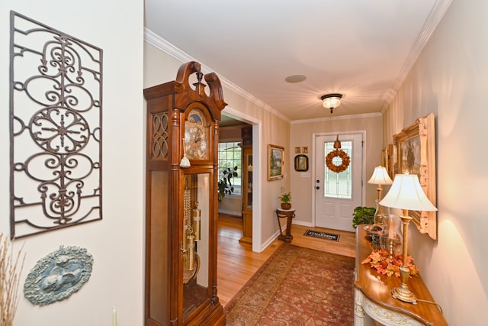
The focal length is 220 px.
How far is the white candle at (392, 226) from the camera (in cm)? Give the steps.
Opposite edges: (391, 214), (391, 239)
Actual span ≈ 20.8 cm
Span in the image = 239 - 214 = 25 px
Distance from the camera = focal length × actual span / span in the image = 220 × 20.8 / 25 = 183.0 cm
